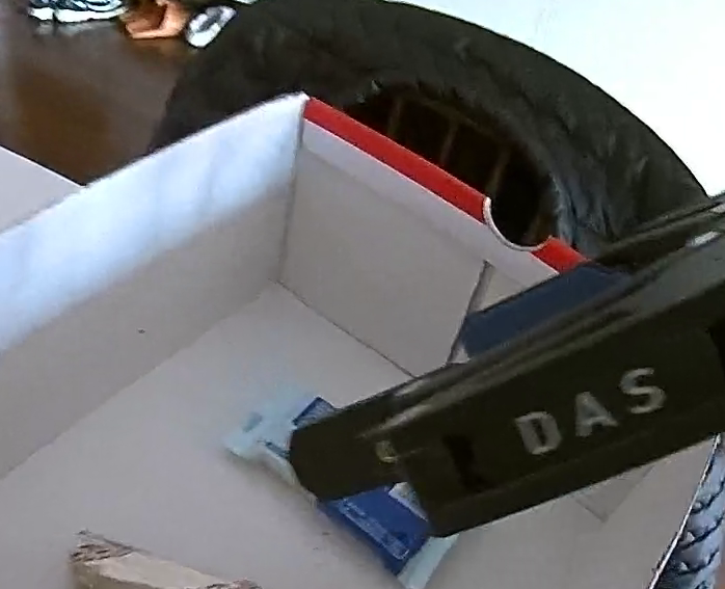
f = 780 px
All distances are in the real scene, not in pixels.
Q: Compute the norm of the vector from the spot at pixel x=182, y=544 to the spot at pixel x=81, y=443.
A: approx 6 centimeters
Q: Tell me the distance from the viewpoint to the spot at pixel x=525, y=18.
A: The depth is 174 centimeters.
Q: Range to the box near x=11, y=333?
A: That's 25 centimeters.
